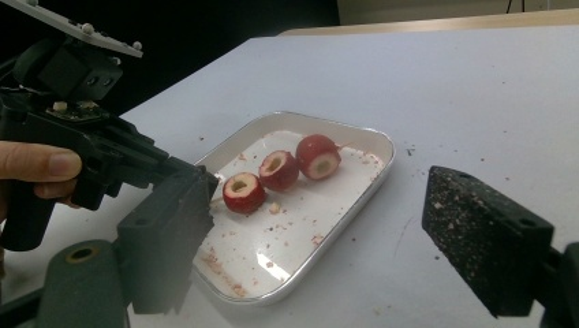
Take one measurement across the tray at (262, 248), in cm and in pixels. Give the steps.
Physical span ≈ 14.9 cm
Opposite edges: (202, 276), (332, 122)
Span in the image = sqrt((332 - 202)^2 + (276 - 122)^2) = 202 px
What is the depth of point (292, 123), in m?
0.28
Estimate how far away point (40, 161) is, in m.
0.17
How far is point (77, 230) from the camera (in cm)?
27.0
